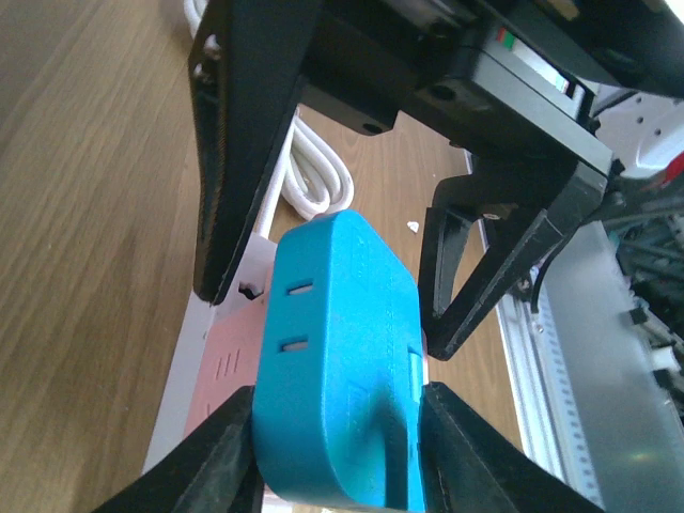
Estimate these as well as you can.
Operator: How far is point (472, 277) from where the picture was taken in centimetres?
Robot: ~14.2 cm
Operator: depth from camera for point (40, 319)
(Unit: centimetres)
Robot: ~15.3 cm
Operator: Camera-to-point (591, 80) range in centimetres?
Robot: ~10.4 cm
